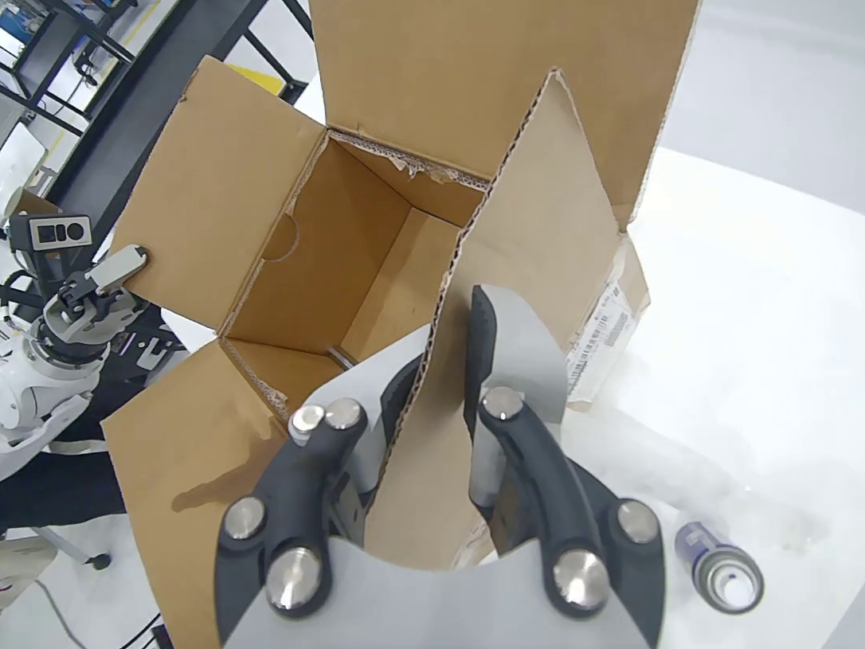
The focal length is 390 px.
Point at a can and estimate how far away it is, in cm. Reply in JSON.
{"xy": [726, 575], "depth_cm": 24.7}
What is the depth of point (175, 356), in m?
1.694
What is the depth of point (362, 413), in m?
0.086
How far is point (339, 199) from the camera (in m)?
0.396
